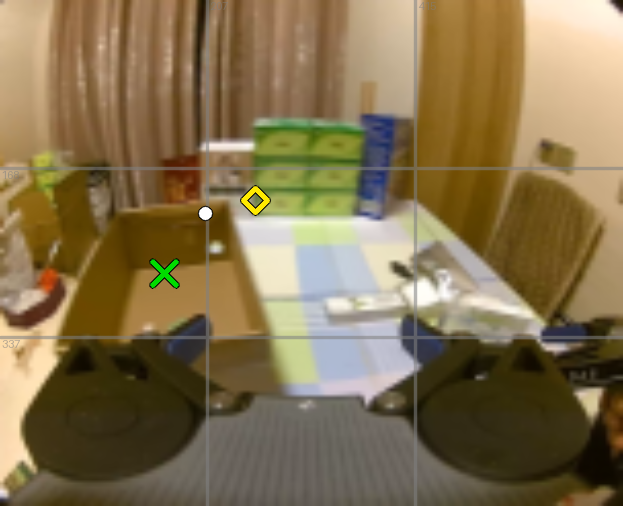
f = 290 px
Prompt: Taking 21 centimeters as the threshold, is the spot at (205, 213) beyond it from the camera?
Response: yes

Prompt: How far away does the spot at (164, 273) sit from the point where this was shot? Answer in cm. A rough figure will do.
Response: 51 centimeters

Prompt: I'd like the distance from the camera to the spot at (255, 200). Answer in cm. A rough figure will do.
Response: 73 centimeters

